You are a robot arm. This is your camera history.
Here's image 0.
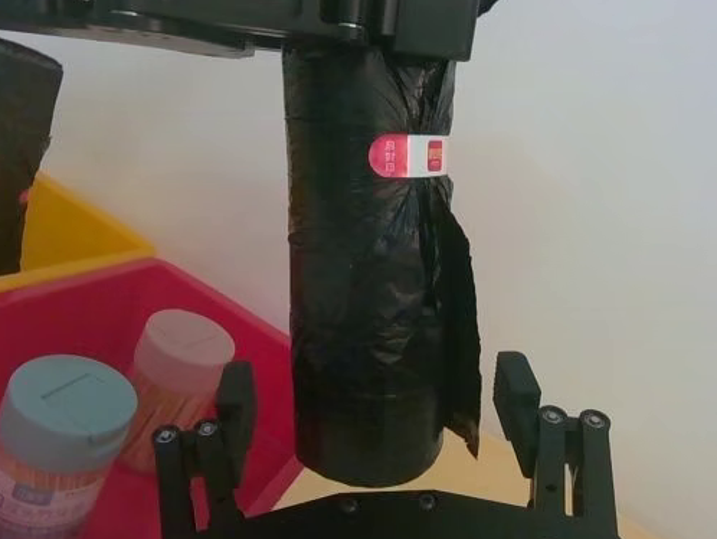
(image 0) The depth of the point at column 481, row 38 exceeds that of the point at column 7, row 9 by 25.4 cm.
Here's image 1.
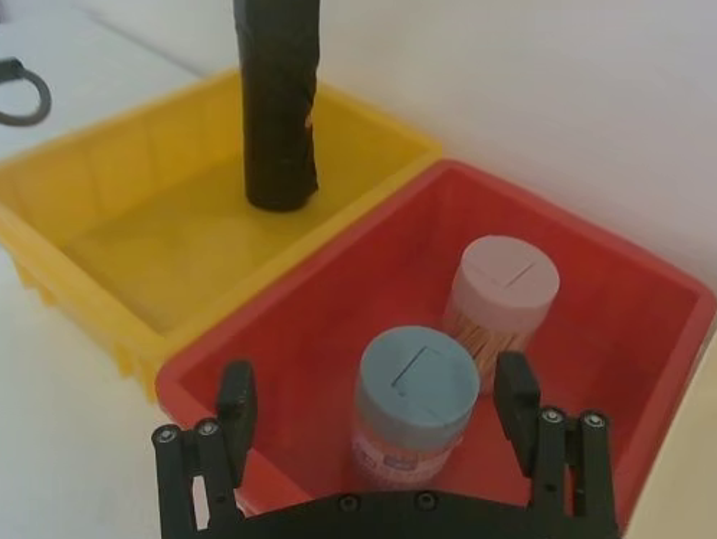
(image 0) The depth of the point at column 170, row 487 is 13.6 cm.
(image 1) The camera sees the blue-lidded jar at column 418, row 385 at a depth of 22.6 cm.
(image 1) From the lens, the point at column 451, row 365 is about 23.4 cm away.
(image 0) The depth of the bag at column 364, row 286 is 13.3 cm.
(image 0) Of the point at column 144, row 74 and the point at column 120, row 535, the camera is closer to the point at column 120, row 535.
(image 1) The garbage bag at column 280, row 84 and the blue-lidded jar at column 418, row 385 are 20.8 cm apart.
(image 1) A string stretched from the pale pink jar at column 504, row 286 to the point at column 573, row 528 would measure 17.1 cm.
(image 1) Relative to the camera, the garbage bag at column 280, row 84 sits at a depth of 34.1 cm.
